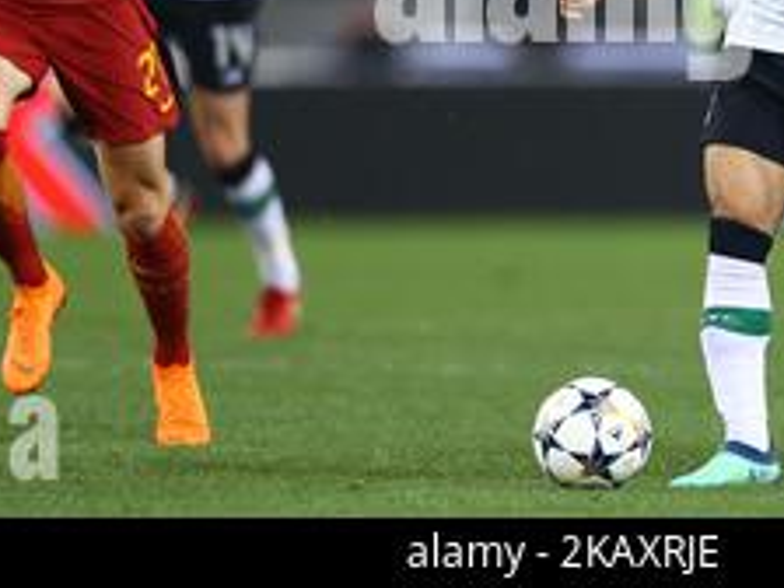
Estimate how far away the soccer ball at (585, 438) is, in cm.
1723.4
